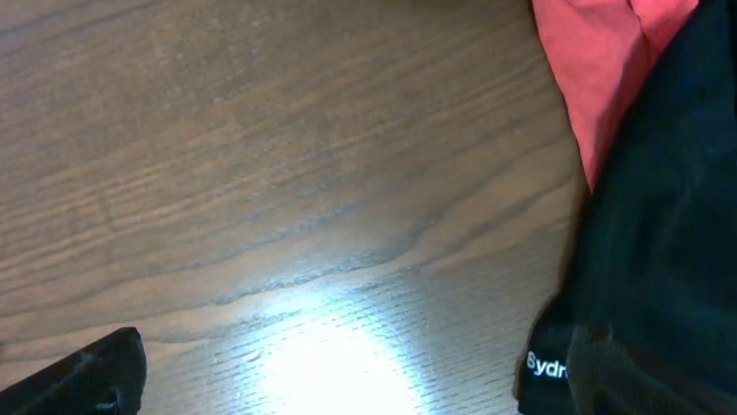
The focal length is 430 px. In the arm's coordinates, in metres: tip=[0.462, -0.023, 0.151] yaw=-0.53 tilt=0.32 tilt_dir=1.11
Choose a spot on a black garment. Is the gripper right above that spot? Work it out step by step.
Black garment: pixel (665, 272)
Where the gripper would land: (360, 235)
Gap right in the picture: about 0.166 m
Gap up in the picture: about -0.015 m
Picture right, in the arm's axes = (cos(yaw), sin(yaw)) = (cos(-0.53), sin(-0.53)) = (0.863, -0.506)
Picture up, in the arm's axes = (-sin(yaw), cos(yaw)) = (0.506, 0.863)
Move = gap right * picture right + gap up * picture up = 0.166 * (0.863, -0.506) + (-0.015) * (0.506, 0.863) = (0.136, -0.097) m
Target = tip + move = (0.462, -0.023) + (0.136, -0.097) = (0.598, -0.120) m
Length of the move = sqrt(0.136^2 + (-0.097)^2) = 0.167 m
Lined up (within 0.02 m)? 0.167 >= 0.02, so no
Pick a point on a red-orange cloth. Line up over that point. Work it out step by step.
Red-orange cloth: pixel (612, 11)
Where the gripper would land: (360, 235)
Gap right in the picture: about 0.130 m
Gap up in the picture: about 0.122 m
Picture right, in the arm's axes = (cos(yaw), sin(yaw)) = (cos(-0.53), sin(-0.53)) = (0.863, -0.506)
Picture up, in the arm's axes = (-sin(yaw), cos(yaw)) = (0.506, 0.863)
Move = gap right * picture right + gap up * picture up = 0.130 * (0.863, -0.506) + 0.122 * (0.506, 0.863) = (0.174, 0.040) m
Target = tip + move = (0.462, -0.023) + (0.174, 0.040) = (0.636, 0.017) m
Length of the move = sqrt(0.174^2 + 0.040^2) = 0.179 m
Already lined up (within 0.02 m)? 0.179 >= 0.02, so no
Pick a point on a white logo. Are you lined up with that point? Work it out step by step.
White logo: pixel (552, 367)
Where the gripper would land: (360, 235)
Gap right in the picture: about 0.113 m
Gap up in the picture: about -0.075 m
Picture right, in the arm's axes = (cos(yaw), sin(yaw)) = (cos(-0.53), sin(-0.53)) = (0.863, -0.506)
Picture up, in the arm's axes = (-sin(yaw), cos(yaw)) = (0.506, 0.863)
Move = gap right * picture right + gap up * picture up = 0.113 * (0.863, -0.506) + (-0.075) * (0.506, 0.863) = (0.060, -0.122) m
Target = tip + move = (0.462, -0.023) + (0.060, -0.122) = (0.522, -0.145) m
Length of the move = sqrt(0.060^2 + (-0.122)^2) = 0.136 m
Lined up (within 0.02 m)? 0.136 >= 0.02, so no
